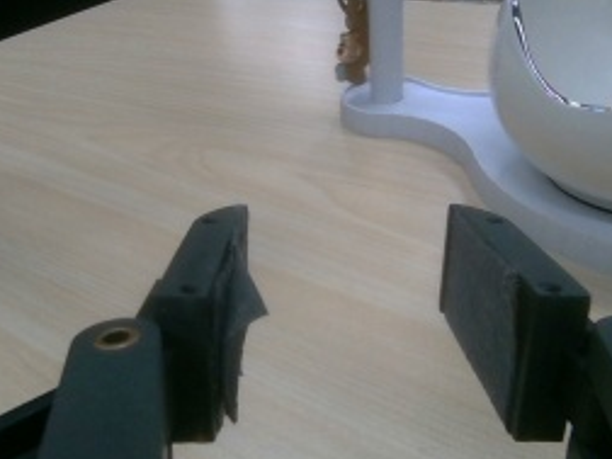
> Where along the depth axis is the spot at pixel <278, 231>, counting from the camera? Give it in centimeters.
approximately 25.1 centimeters
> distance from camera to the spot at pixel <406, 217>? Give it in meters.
approximately 0.251 meters
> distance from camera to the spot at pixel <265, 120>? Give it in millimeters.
approximately 344 millimeters
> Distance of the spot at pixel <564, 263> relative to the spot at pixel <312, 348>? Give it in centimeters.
approximately 11.0 centimeters
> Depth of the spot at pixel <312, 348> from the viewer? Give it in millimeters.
approximately 195 millimeters
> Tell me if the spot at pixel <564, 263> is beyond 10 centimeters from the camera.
yes
